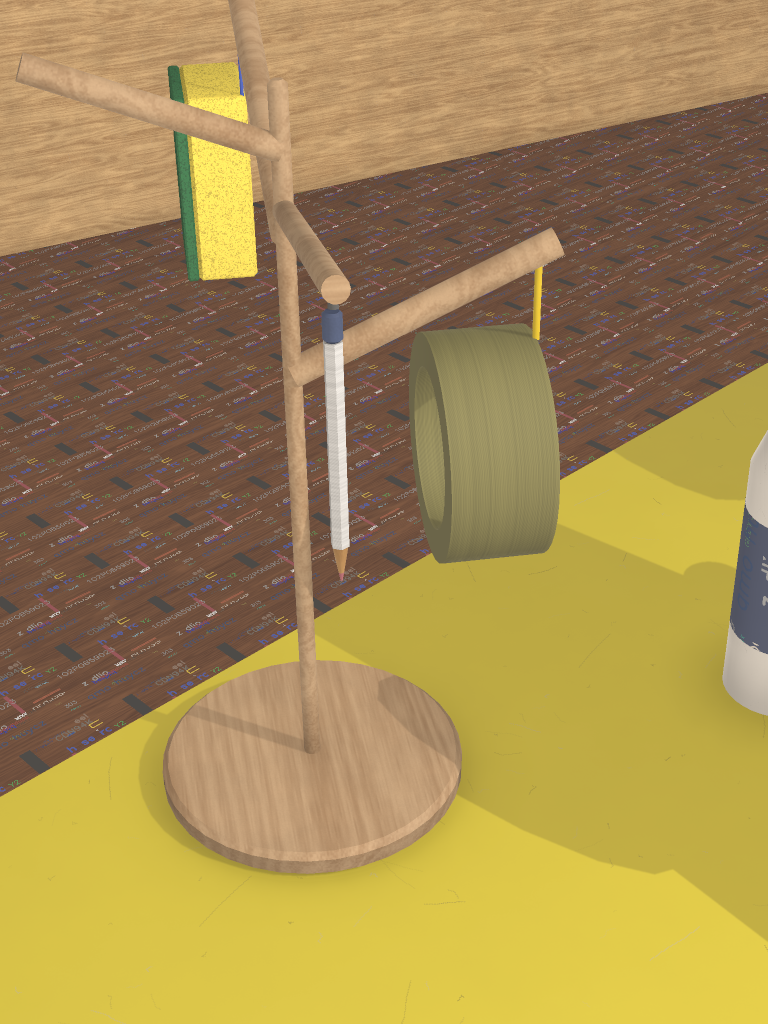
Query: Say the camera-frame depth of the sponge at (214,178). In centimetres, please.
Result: 80.1 centimetres
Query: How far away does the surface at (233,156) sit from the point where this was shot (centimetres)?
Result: 79.6 centimetres
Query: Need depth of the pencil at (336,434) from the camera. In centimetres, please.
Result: 52.5 centimetres
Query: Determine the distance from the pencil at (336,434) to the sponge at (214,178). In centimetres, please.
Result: 32.1 centimetres
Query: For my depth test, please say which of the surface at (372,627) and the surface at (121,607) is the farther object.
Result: the surface at (121,607)
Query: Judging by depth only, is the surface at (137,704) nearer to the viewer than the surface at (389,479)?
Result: yes
